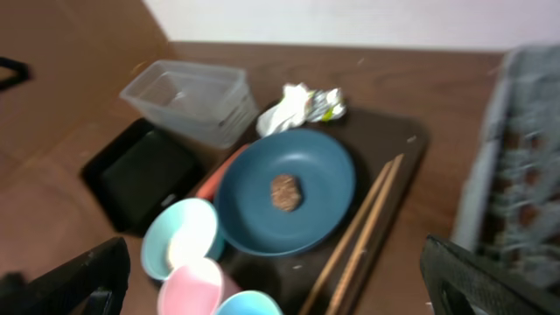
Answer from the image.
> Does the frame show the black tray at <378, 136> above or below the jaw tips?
above
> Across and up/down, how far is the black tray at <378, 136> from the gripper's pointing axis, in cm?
right by 15.9, down by 8.8
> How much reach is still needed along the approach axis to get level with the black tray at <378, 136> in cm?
35.5
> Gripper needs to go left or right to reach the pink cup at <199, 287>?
left
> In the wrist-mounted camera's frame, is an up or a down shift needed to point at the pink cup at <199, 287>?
down
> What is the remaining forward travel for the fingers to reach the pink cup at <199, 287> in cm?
15.9
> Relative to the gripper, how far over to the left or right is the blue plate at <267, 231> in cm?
left by 1.6
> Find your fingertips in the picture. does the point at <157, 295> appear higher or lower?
lower
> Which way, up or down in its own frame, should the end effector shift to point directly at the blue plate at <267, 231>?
down
